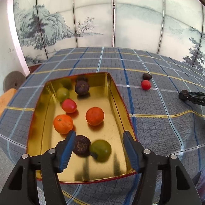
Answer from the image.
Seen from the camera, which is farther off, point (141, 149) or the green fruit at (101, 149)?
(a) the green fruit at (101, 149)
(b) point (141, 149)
a

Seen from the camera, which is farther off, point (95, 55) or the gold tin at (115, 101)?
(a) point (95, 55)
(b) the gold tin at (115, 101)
a

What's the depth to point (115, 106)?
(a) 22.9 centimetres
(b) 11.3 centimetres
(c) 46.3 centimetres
a

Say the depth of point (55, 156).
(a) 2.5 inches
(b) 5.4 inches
a

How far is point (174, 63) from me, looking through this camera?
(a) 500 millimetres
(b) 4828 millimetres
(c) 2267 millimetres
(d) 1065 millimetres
a

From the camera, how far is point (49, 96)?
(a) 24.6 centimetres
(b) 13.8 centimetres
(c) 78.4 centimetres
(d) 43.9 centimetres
a

